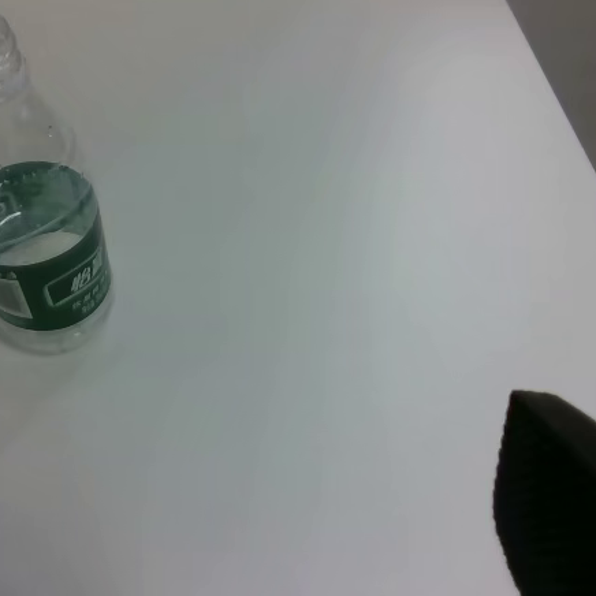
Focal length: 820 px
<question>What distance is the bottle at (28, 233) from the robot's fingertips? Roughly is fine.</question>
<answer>0.23 m in a straight line.</answer>
